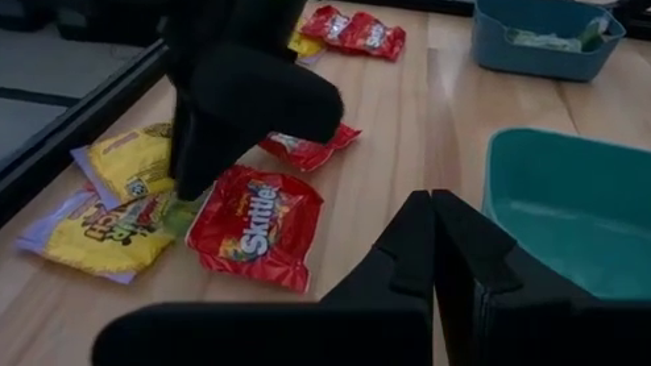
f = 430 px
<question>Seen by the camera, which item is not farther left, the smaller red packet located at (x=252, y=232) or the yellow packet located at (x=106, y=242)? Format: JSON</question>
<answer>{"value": "the smaller red packet"}</answer>
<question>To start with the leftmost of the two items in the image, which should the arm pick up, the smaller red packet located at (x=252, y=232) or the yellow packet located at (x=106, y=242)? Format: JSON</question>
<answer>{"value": "the yellow packet"}</answer>
